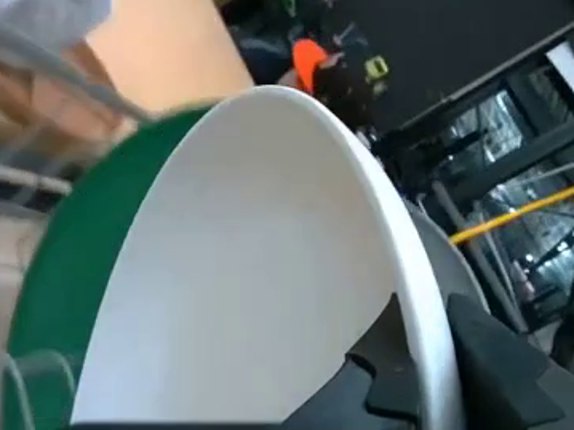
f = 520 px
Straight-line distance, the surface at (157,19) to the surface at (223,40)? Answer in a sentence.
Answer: The 3D distance between the surface at (157,19) and the surface at (223,40) comes to 0.379 m.
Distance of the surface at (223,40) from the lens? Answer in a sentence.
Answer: As far as I can tell, the surface at (223,40) is 1.317 m from the camera.
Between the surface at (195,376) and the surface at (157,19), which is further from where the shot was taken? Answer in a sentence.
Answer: Checking the surface at (157,19) against the surface at (195,376), the farther from the camera turns out to be the surface at (157,19).
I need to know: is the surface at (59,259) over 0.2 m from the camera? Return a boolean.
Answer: true
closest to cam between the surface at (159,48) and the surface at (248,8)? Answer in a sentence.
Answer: Comparing the surface at (159,48) and the surface at (248,8), the smaller distance from the camera belongs to the surface at (159,48).
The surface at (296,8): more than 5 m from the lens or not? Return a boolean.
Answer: false
